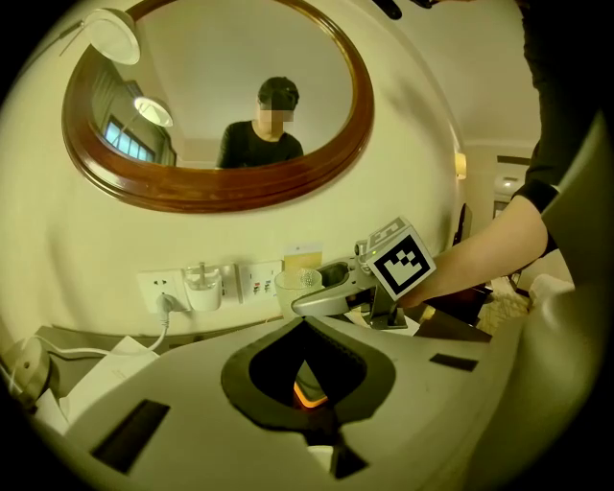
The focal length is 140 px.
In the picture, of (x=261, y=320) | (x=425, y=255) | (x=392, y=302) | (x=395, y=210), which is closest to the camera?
(x=425, y=255)

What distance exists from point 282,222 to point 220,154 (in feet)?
0.546

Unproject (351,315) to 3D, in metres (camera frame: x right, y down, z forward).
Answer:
(0.118, 0.172, 0.322)

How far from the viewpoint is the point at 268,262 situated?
0.950 feet

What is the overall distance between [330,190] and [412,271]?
254 millimetres

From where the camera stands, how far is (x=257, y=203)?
0.766 ft

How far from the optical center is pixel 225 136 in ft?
0.636

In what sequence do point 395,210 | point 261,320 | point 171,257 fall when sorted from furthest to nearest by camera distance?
point 395,210
point 261,320
point 171,257

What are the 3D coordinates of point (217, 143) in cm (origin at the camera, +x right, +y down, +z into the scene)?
(-14.1, -16.7, 19.0)

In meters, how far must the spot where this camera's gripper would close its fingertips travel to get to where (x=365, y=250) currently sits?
0.129

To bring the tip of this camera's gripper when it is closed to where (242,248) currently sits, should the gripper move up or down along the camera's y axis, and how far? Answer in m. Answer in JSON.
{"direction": "up", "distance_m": 0.045}

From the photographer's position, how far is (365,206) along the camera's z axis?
1.305ft

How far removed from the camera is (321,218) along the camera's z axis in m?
0.333

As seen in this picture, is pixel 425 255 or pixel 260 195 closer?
pixel 425 255

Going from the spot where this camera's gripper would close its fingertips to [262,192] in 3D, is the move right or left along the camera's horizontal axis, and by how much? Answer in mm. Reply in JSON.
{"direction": "left", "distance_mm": 76}

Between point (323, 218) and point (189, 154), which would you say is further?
point (323, 218)

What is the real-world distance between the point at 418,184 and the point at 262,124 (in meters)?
0.737

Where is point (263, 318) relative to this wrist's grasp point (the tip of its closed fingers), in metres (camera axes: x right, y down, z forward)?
(-0.101, 0.122, 0.204)

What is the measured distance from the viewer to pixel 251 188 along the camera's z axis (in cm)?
22.2

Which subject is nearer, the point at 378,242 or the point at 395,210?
the point at 378,242

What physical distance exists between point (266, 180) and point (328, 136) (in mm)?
186

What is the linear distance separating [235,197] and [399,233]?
0.232 m

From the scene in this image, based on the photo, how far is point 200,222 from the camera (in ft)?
0.712

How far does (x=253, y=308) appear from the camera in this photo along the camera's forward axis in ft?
0.969

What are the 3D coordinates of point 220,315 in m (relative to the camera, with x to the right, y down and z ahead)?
(-0.173, 0.148, 0.263)

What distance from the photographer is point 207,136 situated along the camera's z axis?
0.595ft

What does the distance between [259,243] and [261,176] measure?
4.82 inches
